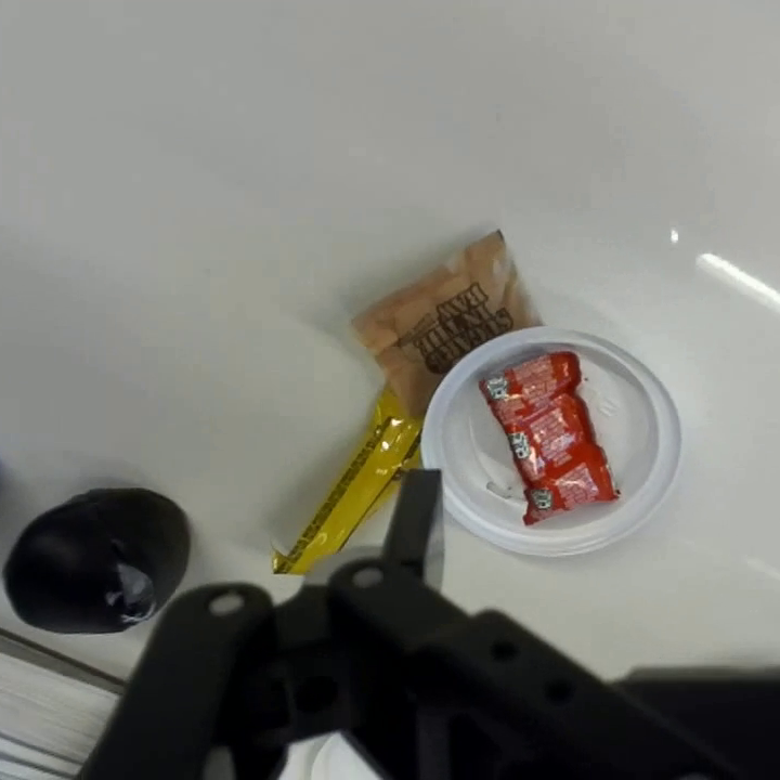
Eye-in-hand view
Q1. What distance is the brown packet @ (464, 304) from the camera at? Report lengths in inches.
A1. From the lens, the brown packet @ (464, 304) is about 10.9 in away.

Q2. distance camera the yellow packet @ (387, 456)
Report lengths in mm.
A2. The camera is separated from the yellow packet @ (387, 456) by 296 mm.

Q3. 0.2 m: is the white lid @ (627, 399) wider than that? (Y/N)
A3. N.

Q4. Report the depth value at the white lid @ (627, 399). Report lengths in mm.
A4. The camera sees the white lid @ (627, 399) at a depth of 291 mm.

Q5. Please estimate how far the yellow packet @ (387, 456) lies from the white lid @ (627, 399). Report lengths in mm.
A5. The Euclidean distance from the yellow packet @ (387, 456) to the white lid @ (627, 399) measures 92 mm.

